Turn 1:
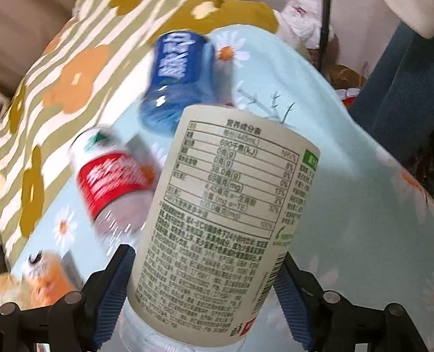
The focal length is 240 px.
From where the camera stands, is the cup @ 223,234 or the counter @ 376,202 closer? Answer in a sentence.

That would be the cup.

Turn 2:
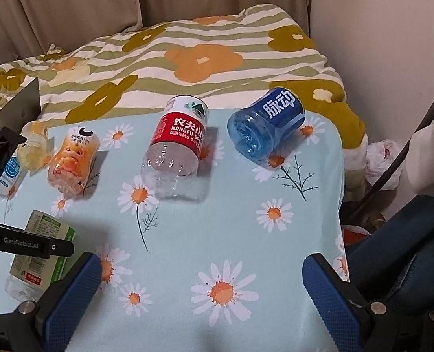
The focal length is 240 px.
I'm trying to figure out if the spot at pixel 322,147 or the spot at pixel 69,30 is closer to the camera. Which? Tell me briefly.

Should be the spot at pixel 322,147.

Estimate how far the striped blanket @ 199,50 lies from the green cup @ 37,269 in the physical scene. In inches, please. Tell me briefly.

36.5 inches

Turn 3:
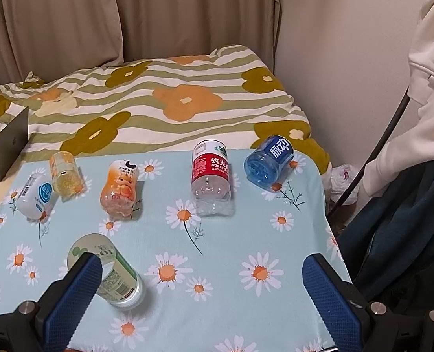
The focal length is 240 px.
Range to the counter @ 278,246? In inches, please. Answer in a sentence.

I'd estimate 14.0 inches.

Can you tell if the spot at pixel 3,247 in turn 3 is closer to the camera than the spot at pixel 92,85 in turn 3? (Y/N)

Y

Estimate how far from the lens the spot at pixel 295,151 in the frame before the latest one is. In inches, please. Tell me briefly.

Maybe 12.0 inches.

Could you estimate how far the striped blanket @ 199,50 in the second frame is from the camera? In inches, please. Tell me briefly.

Roughly 34.5 inches.

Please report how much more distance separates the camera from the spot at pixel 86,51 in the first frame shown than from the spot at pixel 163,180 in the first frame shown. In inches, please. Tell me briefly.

23.3 inches more distance.

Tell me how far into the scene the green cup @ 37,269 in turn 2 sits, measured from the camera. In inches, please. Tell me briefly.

Roughly 7.4 inches from the viewpoint.

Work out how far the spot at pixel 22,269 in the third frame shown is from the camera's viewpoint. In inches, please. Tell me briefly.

11.7 inches.

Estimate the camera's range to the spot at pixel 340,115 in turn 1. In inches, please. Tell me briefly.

Roughly 5.9 inches from the viewpoint.

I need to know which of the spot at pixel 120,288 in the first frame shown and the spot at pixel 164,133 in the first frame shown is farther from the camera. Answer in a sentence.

The spot at pixel 164,133 in the first frame shown sits farther back.

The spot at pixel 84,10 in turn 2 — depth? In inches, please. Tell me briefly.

Somewhere near 43.4 inches.

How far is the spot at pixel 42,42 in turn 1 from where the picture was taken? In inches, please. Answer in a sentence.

The spot at pixel 42,42 in turn 1 sits about 36.1 inches away.

